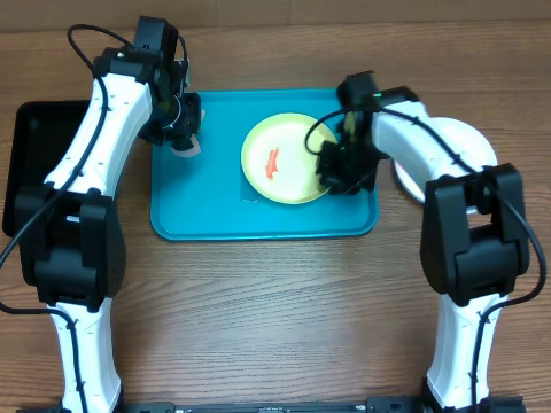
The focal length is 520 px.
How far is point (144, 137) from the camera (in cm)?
81.5
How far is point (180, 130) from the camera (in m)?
0.804
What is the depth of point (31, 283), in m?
0.548
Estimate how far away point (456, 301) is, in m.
0.554
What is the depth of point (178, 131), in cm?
80.4
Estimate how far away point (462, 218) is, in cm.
52.4
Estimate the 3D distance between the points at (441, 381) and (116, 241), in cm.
44.3
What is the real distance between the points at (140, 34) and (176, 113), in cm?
12.2
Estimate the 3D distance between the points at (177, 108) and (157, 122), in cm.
3.6
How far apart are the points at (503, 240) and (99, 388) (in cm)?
48.7
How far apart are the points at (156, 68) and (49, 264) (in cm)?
26.9
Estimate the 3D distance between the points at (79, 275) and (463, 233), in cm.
38.9
